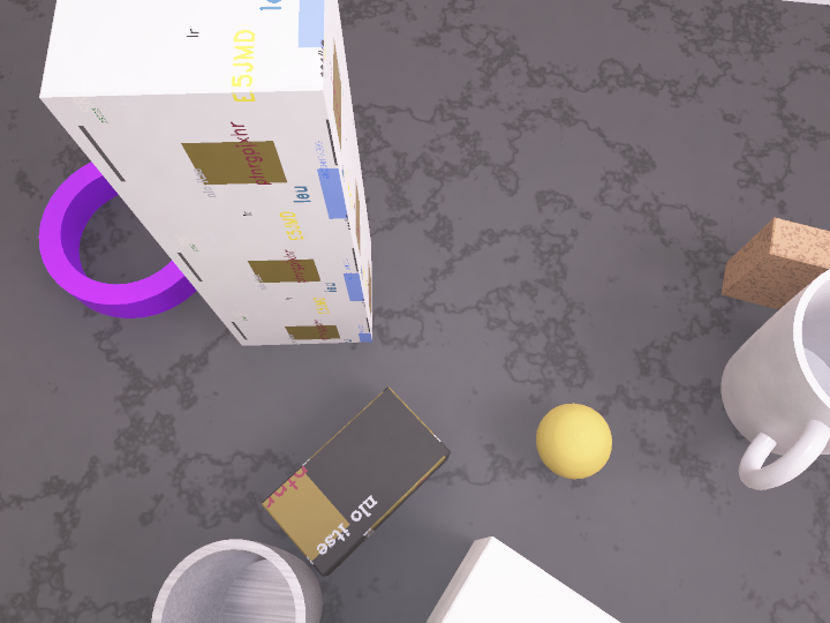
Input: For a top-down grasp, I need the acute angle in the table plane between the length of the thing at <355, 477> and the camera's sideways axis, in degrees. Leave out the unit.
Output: 43
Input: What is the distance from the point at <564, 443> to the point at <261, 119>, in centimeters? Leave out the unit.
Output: 23.0
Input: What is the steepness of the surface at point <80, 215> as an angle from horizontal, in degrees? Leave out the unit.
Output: 90
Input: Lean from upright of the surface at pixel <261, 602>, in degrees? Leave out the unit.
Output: 90
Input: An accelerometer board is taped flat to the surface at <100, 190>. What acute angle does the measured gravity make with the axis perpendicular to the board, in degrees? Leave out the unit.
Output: 90
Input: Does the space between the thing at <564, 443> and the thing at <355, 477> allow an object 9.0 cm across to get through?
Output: Nope.
